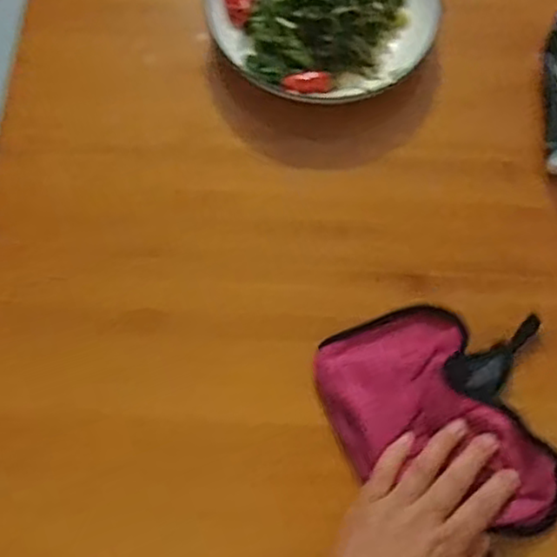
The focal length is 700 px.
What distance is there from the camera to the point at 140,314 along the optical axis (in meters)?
0.556

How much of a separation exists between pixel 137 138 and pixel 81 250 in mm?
108

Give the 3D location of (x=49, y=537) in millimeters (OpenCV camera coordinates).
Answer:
(-157, 178, 498)

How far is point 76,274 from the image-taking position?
558 mm

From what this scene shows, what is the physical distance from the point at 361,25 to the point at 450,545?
42.0 cm

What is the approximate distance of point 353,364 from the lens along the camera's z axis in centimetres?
53.4

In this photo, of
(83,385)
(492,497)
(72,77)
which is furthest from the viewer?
(72,77)

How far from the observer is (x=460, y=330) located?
21.20 inches

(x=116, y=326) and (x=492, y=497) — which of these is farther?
(x=116, y=326)

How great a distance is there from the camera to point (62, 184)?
579 mm

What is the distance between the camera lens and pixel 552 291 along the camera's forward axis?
21.49 inches

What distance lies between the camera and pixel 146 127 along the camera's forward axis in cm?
59.6

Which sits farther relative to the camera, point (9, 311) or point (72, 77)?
point (72, 77)

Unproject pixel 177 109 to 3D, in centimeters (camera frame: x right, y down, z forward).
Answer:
(-8.7, -14.7, 60.2)

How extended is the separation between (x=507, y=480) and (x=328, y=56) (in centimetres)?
37.2

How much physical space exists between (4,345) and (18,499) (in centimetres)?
11.0

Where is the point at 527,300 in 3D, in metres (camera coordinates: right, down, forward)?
(0.199, 0.017, 0.548)

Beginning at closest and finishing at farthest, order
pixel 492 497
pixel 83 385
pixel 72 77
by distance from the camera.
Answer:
pixel 492 497 < pixel 83 385 < pixel 72 77

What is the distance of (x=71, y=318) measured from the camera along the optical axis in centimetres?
54.8

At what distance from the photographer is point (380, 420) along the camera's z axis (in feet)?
1.713

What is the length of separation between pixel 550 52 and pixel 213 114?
30.5 cm

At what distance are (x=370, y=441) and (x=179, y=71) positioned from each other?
35.3 centimetres

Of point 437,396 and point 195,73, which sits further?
point 195,73
